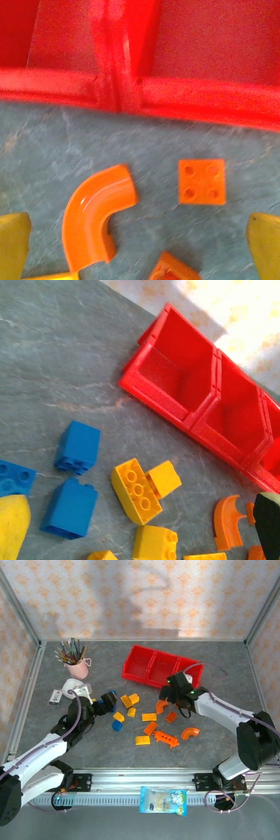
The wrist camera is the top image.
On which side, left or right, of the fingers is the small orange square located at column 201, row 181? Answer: Right
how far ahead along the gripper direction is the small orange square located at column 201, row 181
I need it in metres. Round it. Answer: 0.06 m
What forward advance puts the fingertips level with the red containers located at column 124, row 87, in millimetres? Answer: 73 mm
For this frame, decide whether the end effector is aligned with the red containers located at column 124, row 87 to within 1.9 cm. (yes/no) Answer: No
